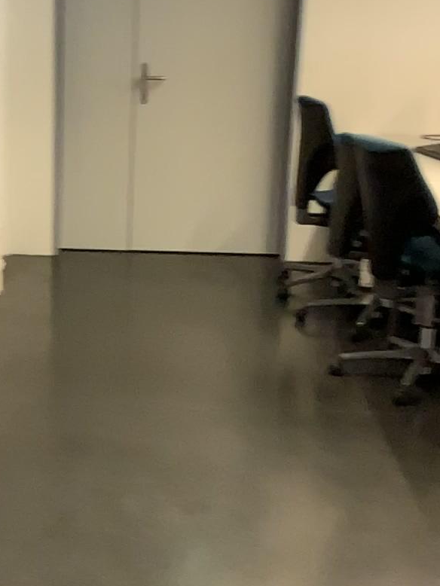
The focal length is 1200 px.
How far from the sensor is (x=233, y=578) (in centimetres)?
326

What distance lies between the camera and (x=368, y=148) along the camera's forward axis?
189 inches

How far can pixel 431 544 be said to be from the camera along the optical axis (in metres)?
3.54

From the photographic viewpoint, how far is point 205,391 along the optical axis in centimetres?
468

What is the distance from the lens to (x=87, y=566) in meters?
3.27

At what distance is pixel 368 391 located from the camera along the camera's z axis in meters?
4.77

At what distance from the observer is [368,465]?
4.07 meters
